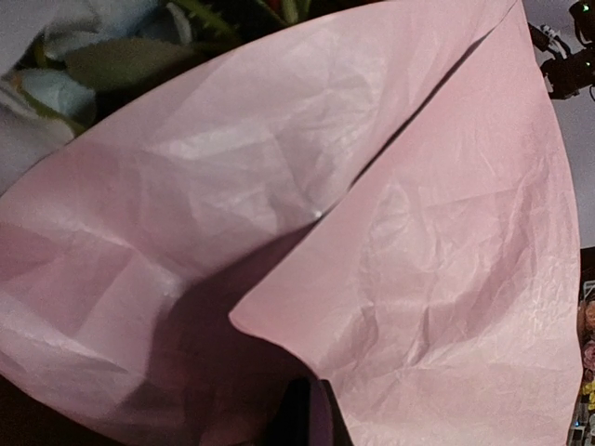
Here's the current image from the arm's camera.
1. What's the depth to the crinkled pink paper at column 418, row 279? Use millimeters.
104
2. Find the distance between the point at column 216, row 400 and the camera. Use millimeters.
76
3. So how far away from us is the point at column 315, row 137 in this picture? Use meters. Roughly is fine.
0.09
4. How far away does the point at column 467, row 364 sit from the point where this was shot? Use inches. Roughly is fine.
5
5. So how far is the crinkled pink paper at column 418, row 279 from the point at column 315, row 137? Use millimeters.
60
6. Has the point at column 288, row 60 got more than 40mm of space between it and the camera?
Yes.
